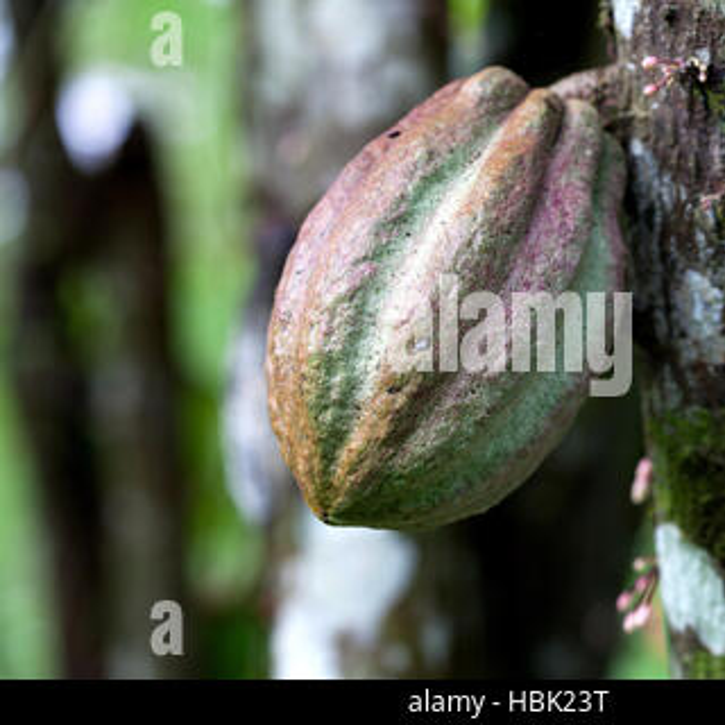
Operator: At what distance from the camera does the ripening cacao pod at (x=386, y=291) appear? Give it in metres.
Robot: About 0.523 m from the camera.
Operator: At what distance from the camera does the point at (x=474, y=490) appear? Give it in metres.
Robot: About 0.525 m from the camera.
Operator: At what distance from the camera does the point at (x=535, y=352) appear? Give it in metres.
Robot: About 0.518 m from the camera.
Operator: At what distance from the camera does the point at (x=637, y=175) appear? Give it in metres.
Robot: About 0.561 m from the camera.
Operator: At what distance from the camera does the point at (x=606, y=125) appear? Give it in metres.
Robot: About 0.572 m from the camera.
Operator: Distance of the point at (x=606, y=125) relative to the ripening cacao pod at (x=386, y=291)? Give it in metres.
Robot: approx 0.111 m
